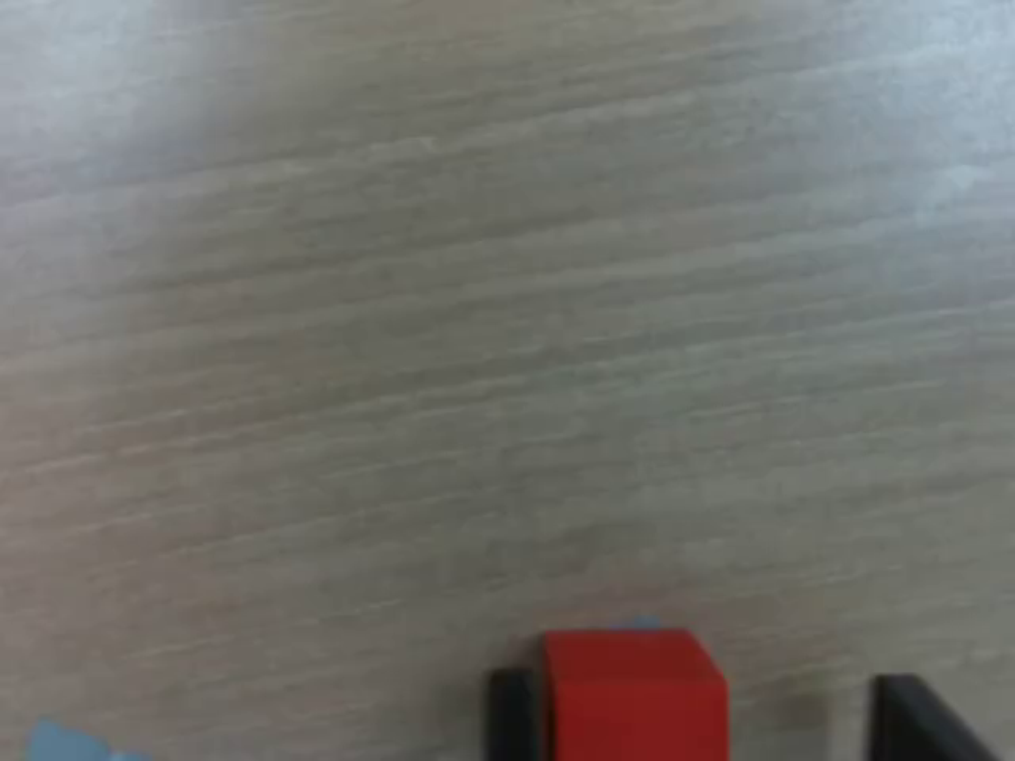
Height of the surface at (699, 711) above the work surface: 2.6 cm
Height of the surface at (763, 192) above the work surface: 0.0 cm
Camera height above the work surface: 16.3 cm
